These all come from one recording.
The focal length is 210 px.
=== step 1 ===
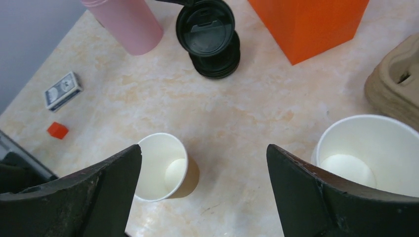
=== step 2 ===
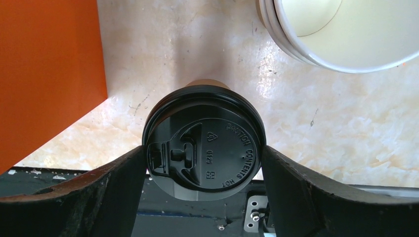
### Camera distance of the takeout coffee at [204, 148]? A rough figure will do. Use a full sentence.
In camera coordinates, the takeout coffee at [204, 148] has a depth of 13 cm.

